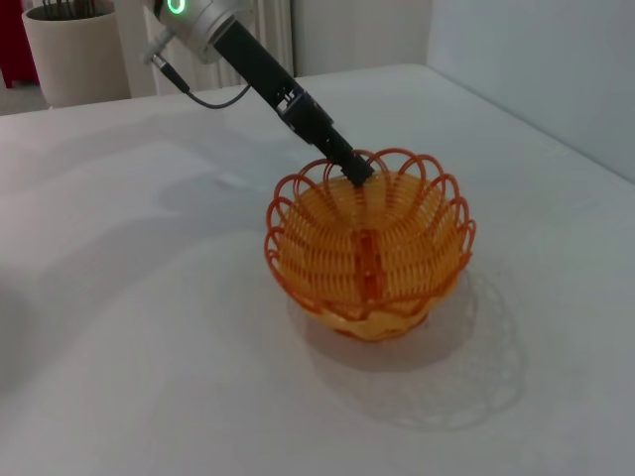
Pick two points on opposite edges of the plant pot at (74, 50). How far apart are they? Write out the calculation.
Physical size ≈ 25.3 cm
Opposite edges: (34, 59), (120, 42)
Apparent size = sqrt((120 - 34)^2 + (59 - 42)^2) = 88 px
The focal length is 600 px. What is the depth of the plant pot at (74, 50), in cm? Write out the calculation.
Distance = focal length * physical size / apparent size = 600 * 25.3 / 88 = 172.5 cm
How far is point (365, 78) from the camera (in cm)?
78.2
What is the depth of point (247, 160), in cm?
57.6
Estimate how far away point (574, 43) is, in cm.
56.3
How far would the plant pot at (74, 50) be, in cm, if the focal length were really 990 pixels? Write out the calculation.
Distance = focal length * physical size / apparent size = 990 * 25.3 / 88 = 284.6 cm
